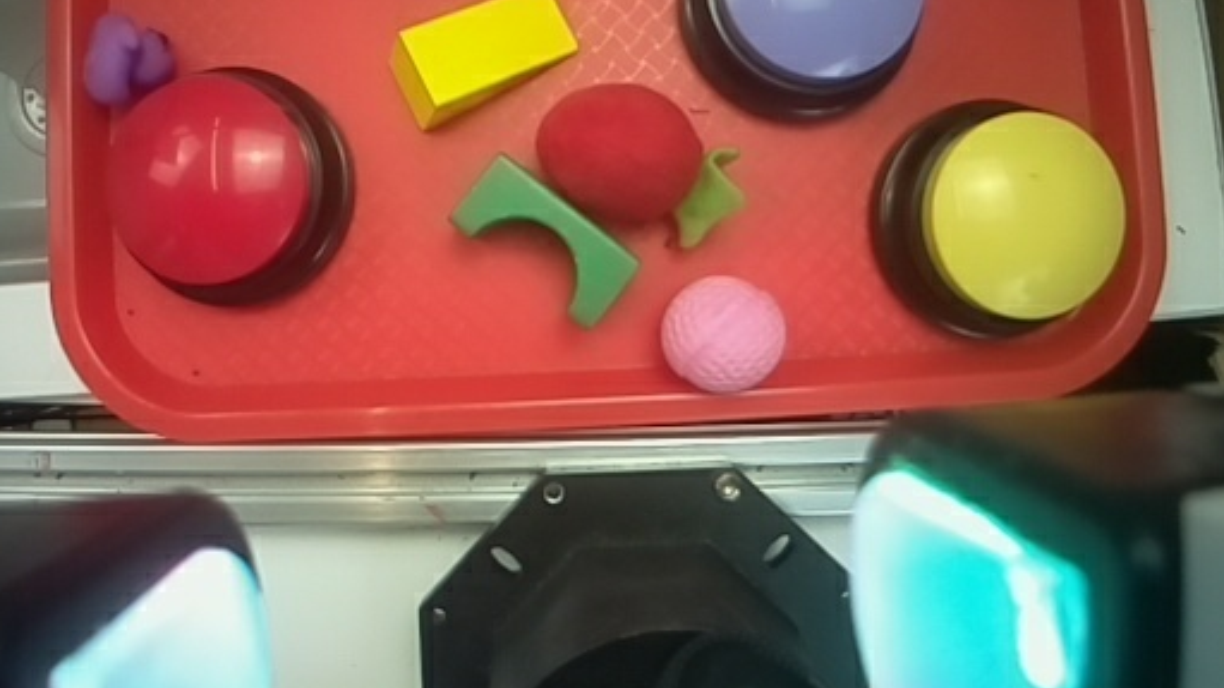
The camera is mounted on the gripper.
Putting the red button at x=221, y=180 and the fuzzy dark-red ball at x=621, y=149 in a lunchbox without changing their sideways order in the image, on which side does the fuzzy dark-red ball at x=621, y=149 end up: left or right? Right.
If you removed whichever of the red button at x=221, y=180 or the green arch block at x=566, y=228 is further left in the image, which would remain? The green arch block.
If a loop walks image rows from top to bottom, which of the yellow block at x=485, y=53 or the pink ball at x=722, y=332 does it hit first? The yellow block.
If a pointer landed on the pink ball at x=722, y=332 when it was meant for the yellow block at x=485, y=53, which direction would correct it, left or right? Left.
